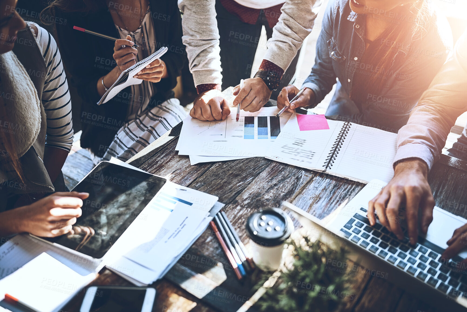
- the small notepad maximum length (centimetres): 22.5
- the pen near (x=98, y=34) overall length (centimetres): 19.5
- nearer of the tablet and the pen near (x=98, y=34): tablet
